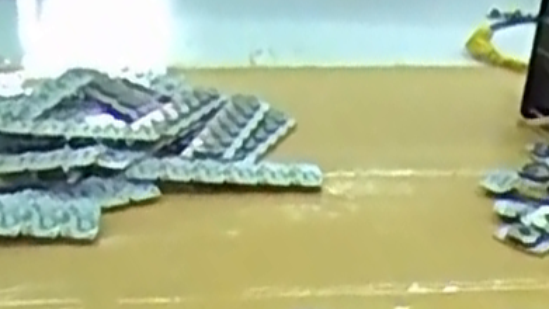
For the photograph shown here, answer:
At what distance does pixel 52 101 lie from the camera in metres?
0.647

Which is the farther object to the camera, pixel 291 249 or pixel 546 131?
pixel 546 131

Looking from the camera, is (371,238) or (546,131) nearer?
(371,238)

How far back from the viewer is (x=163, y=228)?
516 millimetres

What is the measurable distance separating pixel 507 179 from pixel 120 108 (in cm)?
24.9

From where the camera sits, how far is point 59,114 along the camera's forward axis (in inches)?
24.89

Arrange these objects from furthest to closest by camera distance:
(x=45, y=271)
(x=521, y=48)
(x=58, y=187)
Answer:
(x=521, y=48)
(x=58, y=187)
(x=45, y=271)

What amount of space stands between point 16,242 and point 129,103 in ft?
0.659

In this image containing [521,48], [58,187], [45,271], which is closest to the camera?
[45,271]

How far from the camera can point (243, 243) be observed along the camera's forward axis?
519 mm

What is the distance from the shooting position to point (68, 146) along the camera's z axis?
1.839 ft

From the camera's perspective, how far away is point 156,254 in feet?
1.618

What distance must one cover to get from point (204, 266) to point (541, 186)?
19.9cm

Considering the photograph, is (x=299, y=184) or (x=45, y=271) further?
(x=299, y=184)

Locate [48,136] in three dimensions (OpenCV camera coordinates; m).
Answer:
(-0.128, -0.010, 0.585)

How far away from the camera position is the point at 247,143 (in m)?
0.609

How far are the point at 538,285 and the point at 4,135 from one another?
0.999 feet

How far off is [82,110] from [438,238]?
0.773 feet

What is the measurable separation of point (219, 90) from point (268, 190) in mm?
165

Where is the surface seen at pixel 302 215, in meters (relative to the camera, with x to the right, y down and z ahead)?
(0.015, 0.033, 0.549)

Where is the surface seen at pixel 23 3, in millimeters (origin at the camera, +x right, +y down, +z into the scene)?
(-257, -154, 1066)

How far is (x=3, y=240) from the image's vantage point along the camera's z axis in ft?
1.593

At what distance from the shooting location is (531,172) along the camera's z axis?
0.586 meters
